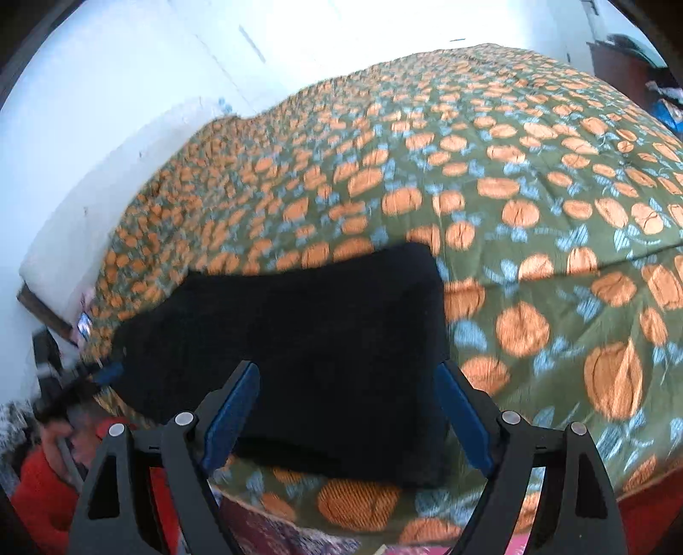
sensor-to-point (514, 202) distance: 21.1 centimeters
d(the bed seen at (534, 205), point (312, 360)): 25.4 centimeters
the bed seen at (534, 205) depth estimate: 19.8 centimeters
